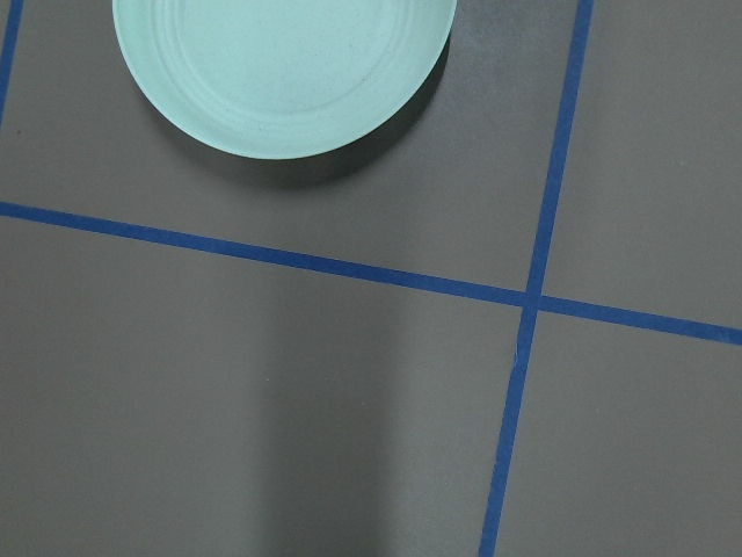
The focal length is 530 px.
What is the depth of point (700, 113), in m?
0.352
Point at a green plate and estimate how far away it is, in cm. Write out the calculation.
Location: (261, 78)
Opposite edges: (135, 79), (423, 79)
Size in the image = 423 - 135 = 288 px
True size ~ 19.3 cm
Distance from the camera = focal length * true size / size in the image = 530 * 19.3 / 288 = 35.5 cm
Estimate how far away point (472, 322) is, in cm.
36.7
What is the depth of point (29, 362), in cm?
39.8
